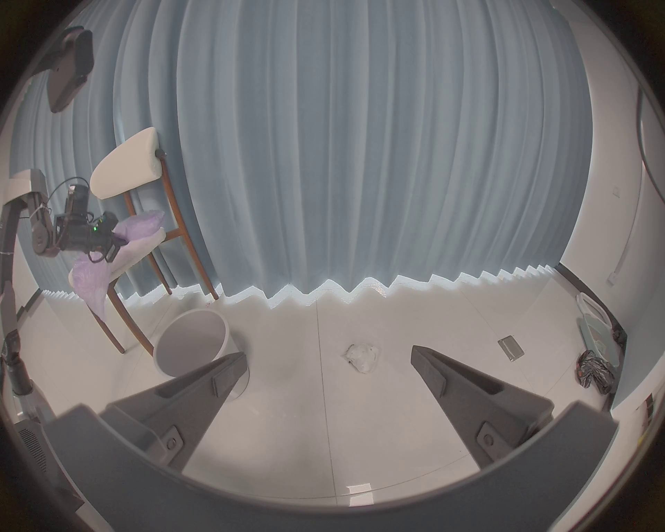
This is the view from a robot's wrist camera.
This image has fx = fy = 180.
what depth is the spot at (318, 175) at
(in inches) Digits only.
23
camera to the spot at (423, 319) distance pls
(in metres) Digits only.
0.71
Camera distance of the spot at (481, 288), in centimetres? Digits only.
83
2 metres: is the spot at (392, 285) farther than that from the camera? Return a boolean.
false
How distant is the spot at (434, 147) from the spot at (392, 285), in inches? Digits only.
25
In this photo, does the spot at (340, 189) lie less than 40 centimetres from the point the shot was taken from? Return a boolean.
false
